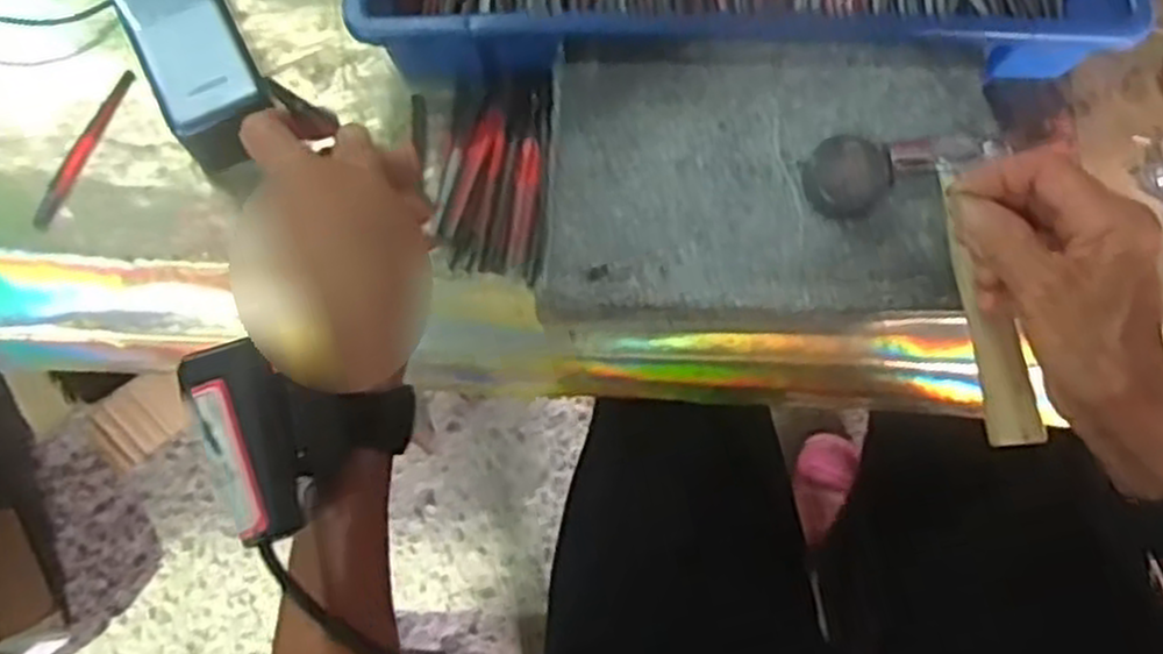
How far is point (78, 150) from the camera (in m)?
0.52
